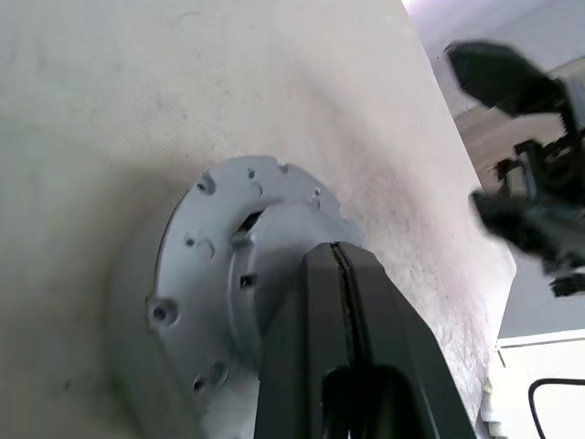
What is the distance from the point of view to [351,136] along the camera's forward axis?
24.4 cm

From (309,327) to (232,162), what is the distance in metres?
0.060

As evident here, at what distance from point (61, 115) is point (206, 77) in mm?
68

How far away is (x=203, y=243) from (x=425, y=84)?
1.494 ft

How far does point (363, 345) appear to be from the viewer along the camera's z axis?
6.1cm

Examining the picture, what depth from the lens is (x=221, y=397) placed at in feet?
0.272

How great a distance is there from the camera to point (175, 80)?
14.1 centimetres

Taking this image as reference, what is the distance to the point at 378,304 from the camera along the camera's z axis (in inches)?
2.67

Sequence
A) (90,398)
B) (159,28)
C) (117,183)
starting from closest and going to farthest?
1. (90,398)
2. (117,183)
3. (159,28)

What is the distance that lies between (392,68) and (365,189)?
0.661ft

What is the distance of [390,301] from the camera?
2.72 inches

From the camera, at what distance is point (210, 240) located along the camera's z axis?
0.305ft

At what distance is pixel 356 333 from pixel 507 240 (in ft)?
0.421

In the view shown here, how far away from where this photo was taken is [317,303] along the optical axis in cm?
6.9

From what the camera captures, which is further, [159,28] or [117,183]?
[159,28]

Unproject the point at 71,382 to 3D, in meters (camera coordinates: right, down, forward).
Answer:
(-0.053, 0.038, 0.084)

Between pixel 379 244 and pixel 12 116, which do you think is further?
pixel 379 244

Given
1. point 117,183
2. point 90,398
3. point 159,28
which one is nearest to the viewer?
point 90,398

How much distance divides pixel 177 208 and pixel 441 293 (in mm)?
237

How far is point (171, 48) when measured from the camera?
0.145 meters

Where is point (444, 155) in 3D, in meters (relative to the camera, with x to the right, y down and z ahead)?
(0.174, -0.078, 0.411)

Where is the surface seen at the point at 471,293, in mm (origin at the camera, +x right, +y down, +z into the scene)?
(161, 64, 323)

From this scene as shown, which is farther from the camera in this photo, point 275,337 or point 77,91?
point 77,91
